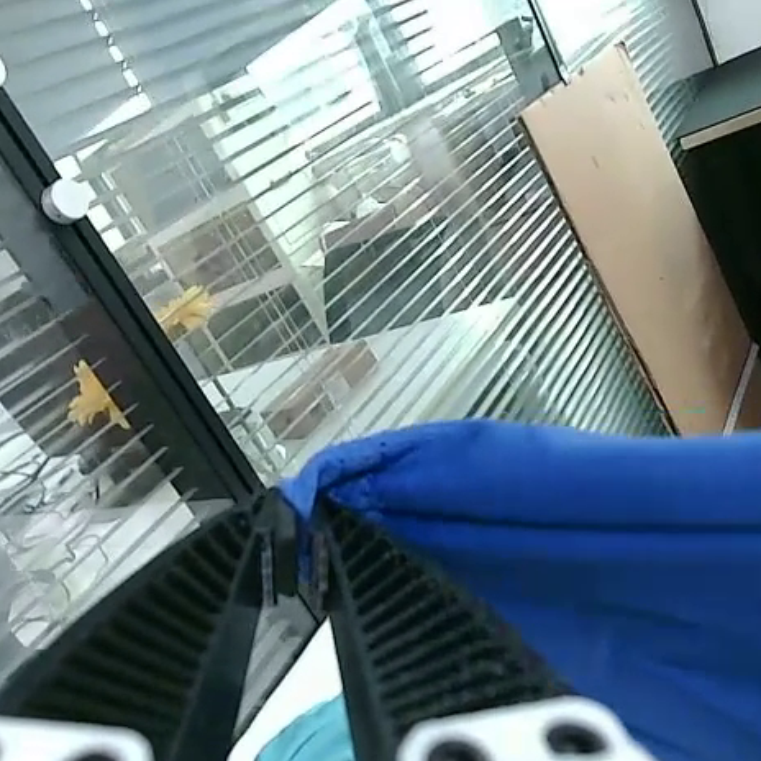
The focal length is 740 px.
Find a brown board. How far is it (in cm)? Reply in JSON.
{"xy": [602, 150], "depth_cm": 166.0}
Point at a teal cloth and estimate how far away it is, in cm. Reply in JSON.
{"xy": [310, 748], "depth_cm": 47.5}
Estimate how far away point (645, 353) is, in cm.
152.2
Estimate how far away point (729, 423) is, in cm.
171.5
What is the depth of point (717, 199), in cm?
221.6
